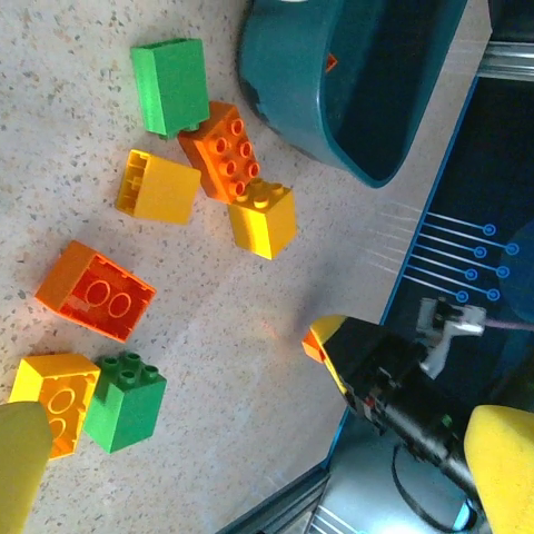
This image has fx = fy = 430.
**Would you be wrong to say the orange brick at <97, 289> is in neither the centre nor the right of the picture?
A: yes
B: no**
B

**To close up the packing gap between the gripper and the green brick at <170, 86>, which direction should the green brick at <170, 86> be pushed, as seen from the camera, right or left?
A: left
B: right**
B

